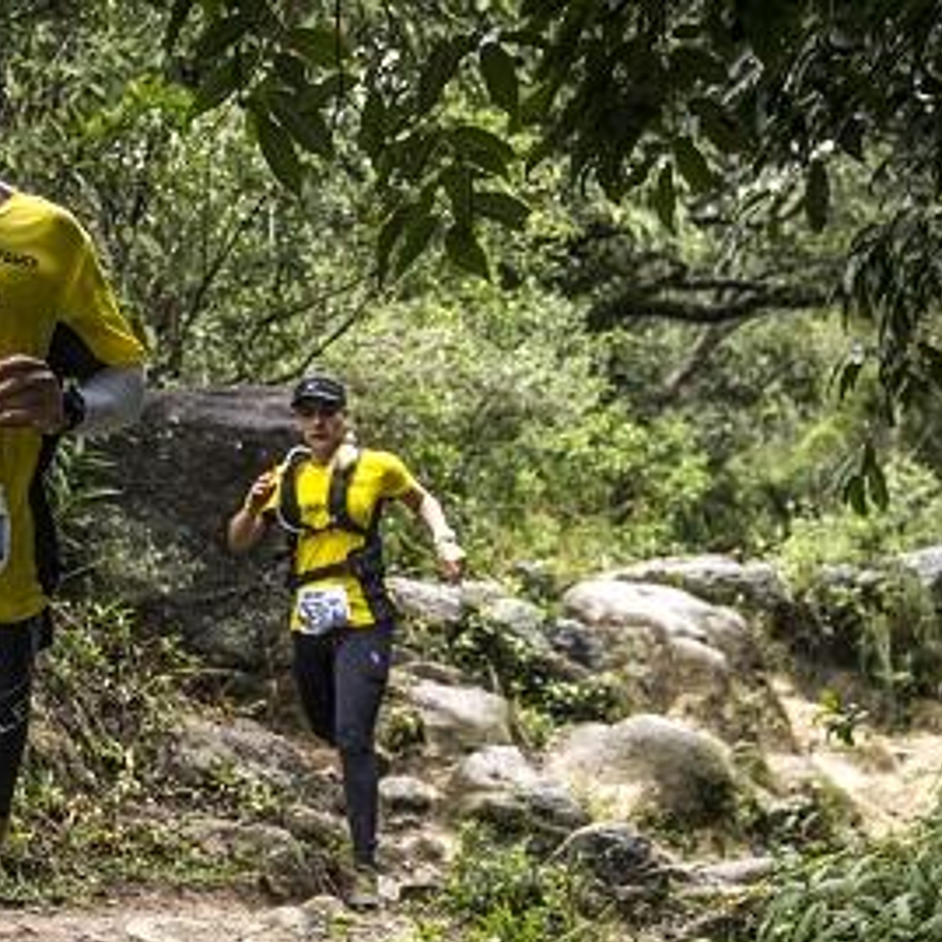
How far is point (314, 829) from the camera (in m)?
9.617
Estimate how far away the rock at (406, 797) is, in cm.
1082.4
